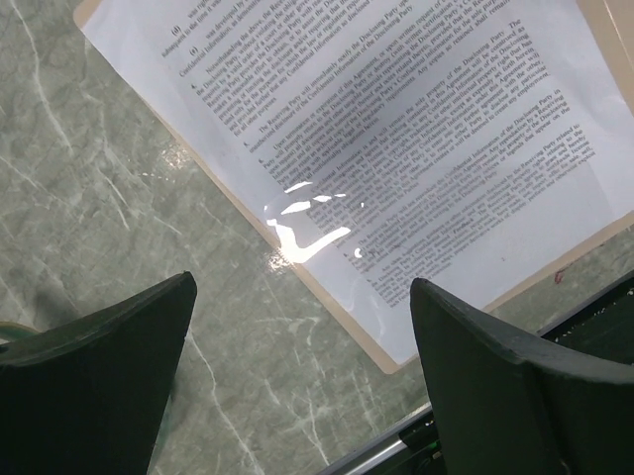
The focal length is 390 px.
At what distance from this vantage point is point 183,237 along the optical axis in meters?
0.254

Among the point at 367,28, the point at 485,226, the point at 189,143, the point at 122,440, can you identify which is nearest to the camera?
the point at 122,440

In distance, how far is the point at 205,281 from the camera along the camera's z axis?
265 millimetres

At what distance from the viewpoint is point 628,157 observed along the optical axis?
23.9cm

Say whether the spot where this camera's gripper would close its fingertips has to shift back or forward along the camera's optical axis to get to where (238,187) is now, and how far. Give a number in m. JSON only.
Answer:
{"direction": "forward", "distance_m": 0.093}

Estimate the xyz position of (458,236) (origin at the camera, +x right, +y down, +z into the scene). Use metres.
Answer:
(0.094, -0.003, 0.256)

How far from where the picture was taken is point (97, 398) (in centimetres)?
8.6

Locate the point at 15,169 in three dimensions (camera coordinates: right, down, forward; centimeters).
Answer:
(-18.5, -4.3, 23.6)

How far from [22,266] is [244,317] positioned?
15.3cm

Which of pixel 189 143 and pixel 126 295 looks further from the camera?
pixel 126 295

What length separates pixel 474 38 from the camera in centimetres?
21.4

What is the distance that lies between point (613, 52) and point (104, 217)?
1.049 ft

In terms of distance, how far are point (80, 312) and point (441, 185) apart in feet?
0.857

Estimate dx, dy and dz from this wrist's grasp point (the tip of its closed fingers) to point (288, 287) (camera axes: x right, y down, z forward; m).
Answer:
(-0.013, 0.015, 0.119)

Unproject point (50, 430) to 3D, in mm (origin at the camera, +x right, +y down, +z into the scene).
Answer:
(-49, 35, 71)

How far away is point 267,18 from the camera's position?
0.687 feet

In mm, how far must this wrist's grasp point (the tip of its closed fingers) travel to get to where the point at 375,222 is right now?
115

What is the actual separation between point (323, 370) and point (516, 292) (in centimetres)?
15.1

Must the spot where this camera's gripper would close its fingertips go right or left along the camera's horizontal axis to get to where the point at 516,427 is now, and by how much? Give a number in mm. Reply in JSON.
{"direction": "right", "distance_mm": 43}

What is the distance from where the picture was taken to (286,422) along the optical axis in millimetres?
311

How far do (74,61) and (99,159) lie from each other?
0.180ft

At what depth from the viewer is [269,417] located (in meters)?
0.309

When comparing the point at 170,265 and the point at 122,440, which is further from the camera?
the point at 170,265

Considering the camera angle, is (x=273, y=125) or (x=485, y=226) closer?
(x=273, y=125)

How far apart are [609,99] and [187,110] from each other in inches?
9.79

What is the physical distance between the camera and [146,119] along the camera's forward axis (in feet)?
0.745

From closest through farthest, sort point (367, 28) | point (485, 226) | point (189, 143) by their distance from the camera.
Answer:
point (367, 28) → point (189, 143) → point (485, 226)
